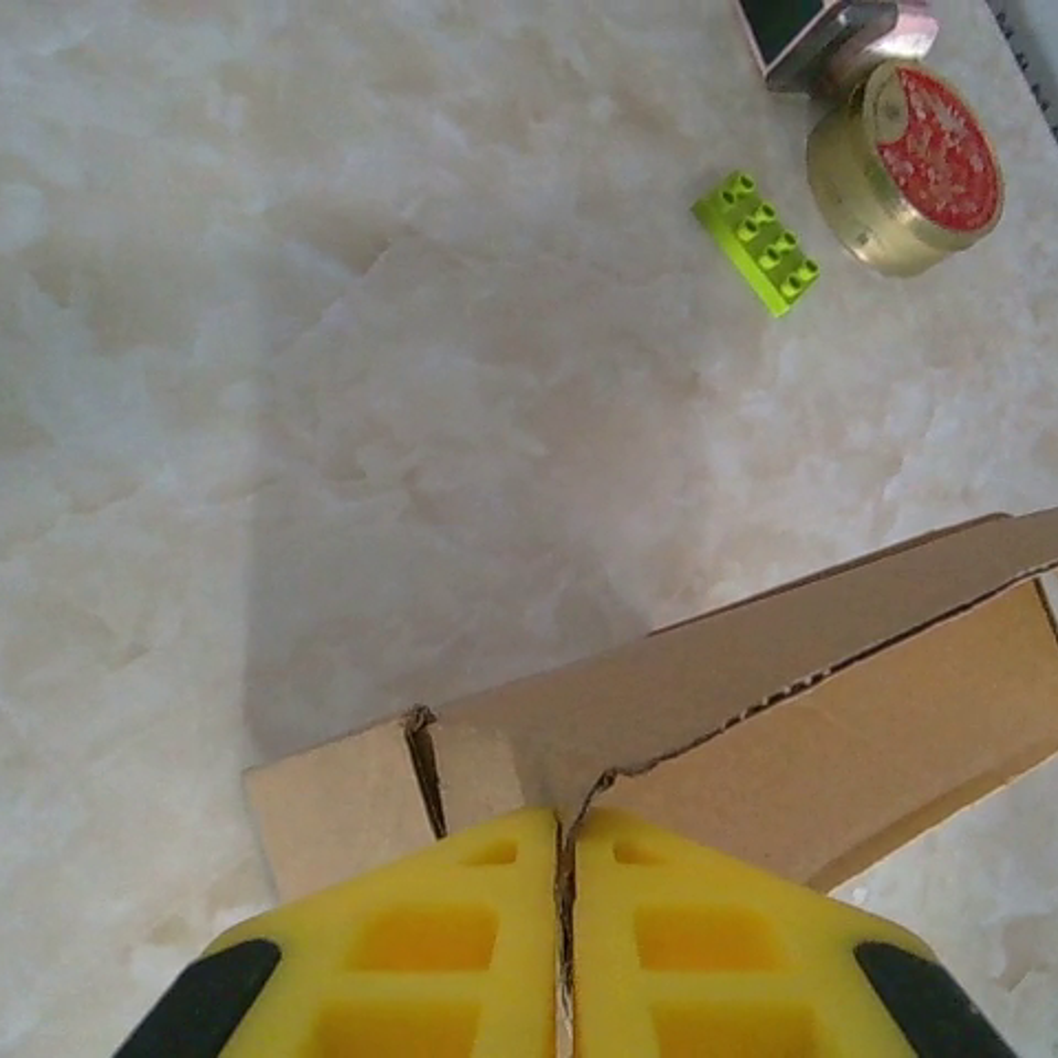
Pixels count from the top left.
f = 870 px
The way the paper box @ (871,739) must go, vertically in the frame, to land at the green brick @ (757,243) is up.
the paper box @ (871,739) is the destination; in depth from the camera, the red-lidded tin @ (909,166) goes closer
With the camera unmoved, the horizontal direction the paper box @ (871,739) must move in to be centred is left.
The direction the red-lidded tin @ (909,166) must move sideways to be horizontally centred in the image is left.
the depth move for the paper box @ (871,739) to reach the green brick @ (757,243), relative to the camera, is farther
